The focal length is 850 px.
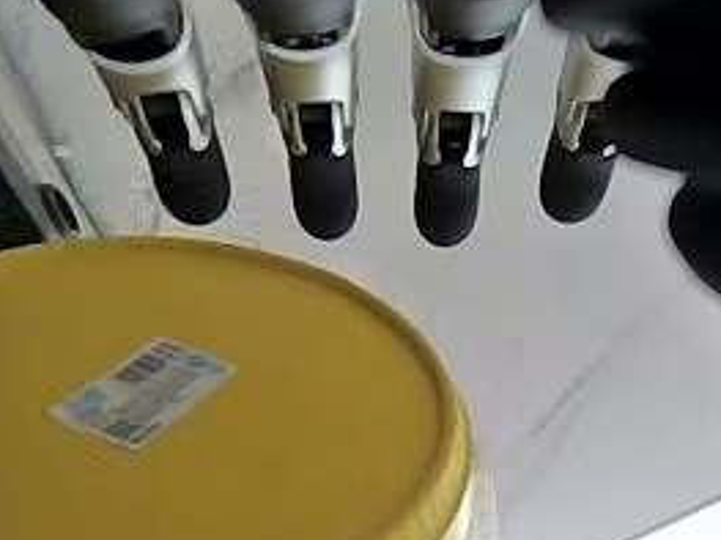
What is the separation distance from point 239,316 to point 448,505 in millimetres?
96

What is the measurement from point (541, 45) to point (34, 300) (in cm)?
45.0

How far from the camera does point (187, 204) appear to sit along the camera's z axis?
164 mm

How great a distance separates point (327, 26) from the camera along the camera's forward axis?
5.31 inches

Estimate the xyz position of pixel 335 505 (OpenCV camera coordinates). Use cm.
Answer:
(-0.6, 5.5, 19.7)

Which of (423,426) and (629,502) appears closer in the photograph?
(423,426)

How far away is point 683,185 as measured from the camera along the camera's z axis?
0.072m

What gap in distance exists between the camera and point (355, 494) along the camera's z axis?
20.0 cm

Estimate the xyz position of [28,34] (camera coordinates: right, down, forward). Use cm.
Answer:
(-17.8, -12.4, 52.1)

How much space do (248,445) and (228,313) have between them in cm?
6.2

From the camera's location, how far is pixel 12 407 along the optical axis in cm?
22.4

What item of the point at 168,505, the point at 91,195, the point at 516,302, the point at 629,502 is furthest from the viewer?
the point at 629,502

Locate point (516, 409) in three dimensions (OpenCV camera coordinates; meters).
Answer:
(0.151, 0.133, 0.805)

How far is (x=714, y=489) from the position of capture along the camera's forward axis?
1.004 meters

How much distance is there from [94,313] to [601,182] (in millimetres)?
162

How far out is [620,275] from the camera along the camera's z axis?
75.6 centimetres

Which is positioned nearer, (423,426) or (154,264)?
(423,426)

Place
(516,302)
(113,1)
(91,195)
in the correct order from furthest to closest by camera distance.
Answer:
(516,302)
(91,195)
(113,1)

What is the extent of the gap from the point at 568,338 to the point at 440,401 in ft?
1.872

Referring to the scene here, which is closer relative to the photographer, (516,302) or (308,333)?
(308,333)

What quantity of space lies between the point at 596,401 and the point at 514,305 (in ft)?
0.580

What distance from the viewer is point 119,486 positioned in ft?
0.655

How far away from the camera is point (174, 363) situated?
245 millimetres
